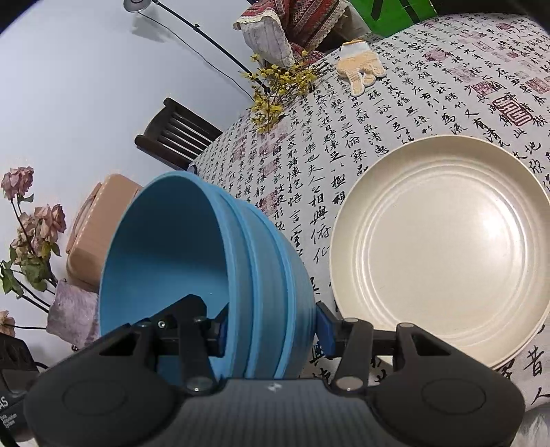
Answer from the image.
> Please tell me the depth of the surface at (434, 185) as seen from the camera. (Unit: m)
It's 0.20 metres away.
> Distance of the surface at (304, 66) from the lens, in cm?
About 50 centimetres from the camera.
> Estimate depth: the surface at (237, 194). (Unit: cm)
The depth is 50 centimetres.
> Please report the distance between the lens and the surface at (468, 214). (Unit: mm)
Somewhere near 179 millimetres.
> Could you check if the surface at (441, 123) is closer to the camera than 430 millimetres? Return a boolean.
true
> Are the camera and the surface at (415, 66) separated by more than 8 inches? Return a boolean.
true
